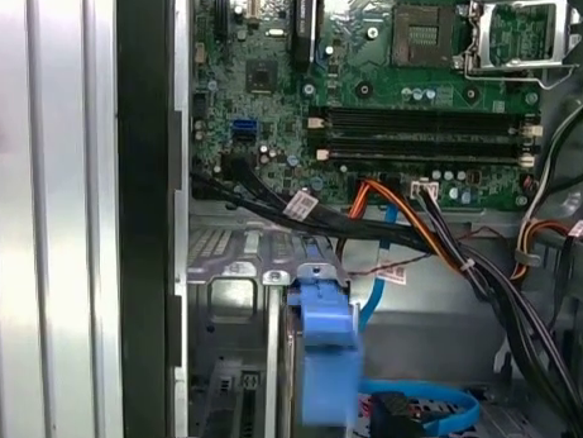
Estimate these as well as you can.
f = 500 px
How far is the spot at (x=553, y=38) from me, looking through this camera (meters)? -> Somewhere near 0.334 m.
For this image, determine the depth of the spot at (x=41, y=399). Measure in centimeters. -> It's roughly 39.1 cm from the lens.
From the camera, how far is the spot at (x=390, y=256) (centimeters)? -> About 32.4 cm.
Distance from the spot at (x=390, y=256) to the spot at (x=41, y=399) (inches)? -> Approximately 11.7 in.
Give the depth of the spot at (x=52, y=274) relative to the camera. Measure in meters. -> Roughly 0.377 m from the viewpoint.
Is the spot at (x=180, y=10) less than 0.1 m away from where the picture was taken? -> no
